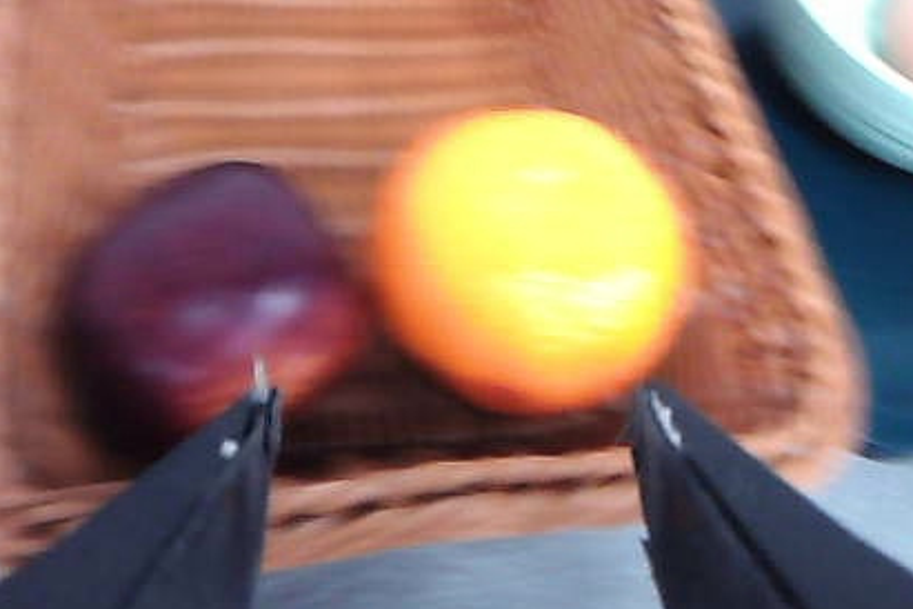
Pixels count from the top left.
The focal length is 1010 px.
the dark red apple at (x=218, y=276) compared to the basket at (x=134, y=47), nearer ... dark red apple
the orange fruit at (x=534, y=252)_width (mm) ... 75
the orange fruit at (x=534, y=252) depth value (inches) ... 8.7
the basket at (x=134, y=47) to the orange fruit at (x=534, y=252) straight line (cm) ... 15.5
